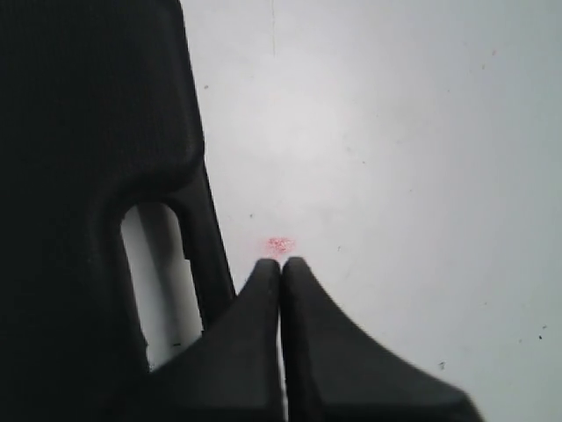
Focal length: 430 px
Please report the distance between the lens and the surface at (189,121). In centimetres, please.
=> ~15.9 cm
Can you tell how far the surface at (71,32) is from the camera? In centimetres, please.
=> ~14.6 cm
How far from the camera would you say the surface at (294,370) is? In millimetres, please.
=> ~85 mm
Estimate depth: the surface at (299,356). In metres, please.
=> ~0.077 m
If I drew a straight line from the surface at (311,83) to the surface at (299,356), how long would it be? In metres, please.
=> ~0.185 m
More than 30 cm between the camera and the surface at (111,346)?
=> no
